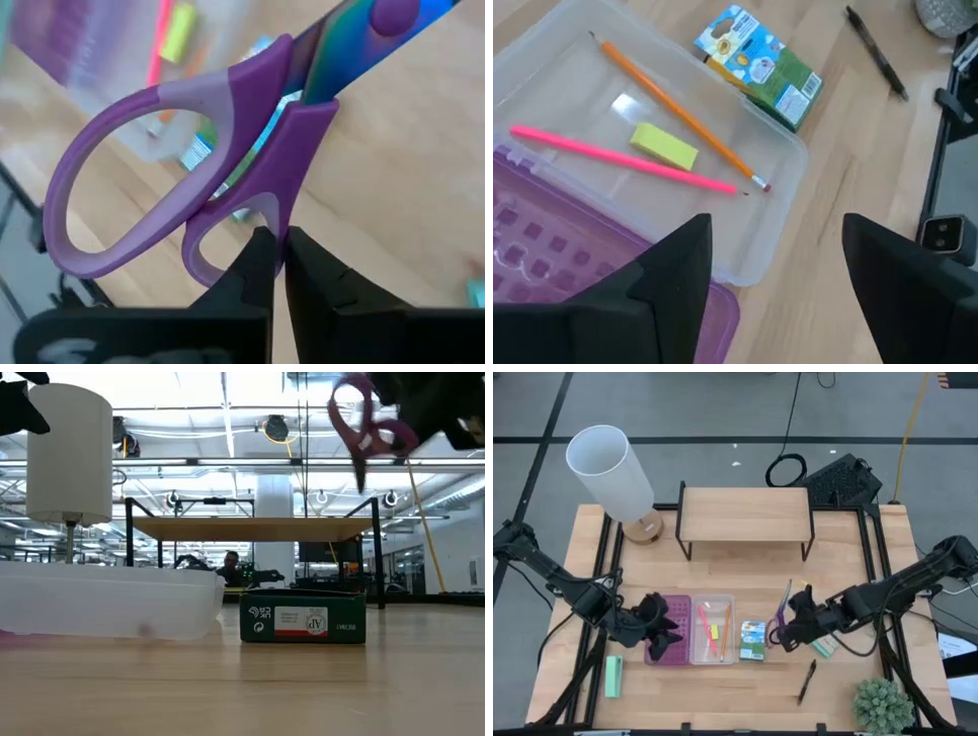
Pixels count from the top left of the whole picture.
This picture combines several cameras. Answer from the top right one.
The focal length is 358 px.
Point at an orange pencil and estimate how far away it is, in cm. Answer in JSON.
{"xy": [679, 109], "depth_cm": 29.0}
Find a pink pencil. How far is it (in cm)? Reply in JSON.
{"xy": [618, 156], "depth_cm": 25.4}
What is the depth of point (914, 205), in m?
0.401
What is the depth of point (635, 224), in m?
0.222
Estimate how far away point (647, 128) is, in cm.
26.8
